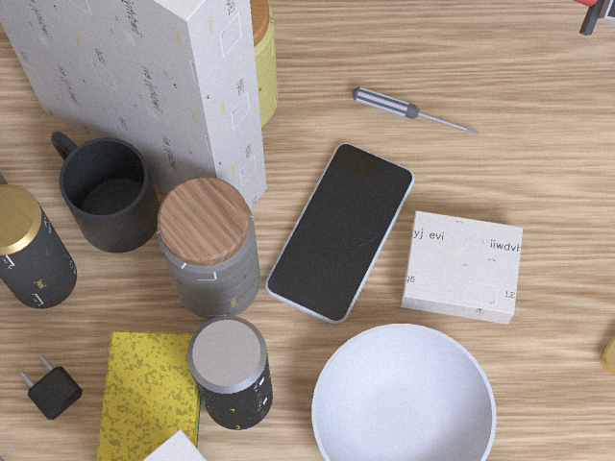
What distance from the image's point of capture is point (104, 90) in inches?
30.79

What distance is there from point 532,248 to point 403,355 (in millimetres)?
146

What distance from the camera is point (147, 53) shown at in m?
0.67

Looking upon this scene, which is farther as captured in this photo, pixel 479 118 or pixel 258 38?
pixel 479 118

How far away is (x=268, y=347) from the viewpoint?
2.822 feet

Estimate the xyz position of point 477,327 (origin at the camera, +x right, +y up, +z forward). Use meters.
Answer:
(0.134, -0.077, 0.866)

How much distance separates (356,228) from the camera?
88.7 cm

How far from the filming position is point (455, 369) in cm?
82.8

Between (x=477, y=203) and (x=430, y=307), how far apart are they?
0.10m

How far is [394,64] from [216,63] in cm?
32.3

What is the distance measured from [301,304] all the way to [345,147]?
0.14 metres

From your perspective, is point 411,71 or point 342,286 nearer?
point 342,286

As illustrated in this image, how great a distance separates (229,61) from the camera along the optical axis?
0.68 m

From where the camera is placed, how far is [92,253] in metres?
0.89

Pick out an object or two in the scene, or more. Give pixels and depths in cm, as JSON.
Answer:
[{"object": "phone", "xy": [339, 233], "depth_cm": 88.6}, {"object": "can", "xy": [33, 252], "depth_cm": 76.7}]

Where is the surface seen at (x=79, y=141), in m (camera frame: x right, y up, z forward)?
(-0.193, 0.075, 0.925)

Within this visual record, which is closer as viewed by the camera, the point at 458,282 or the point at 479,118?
the point at 458,282

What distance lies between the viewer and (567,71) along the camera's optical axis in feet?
3.11
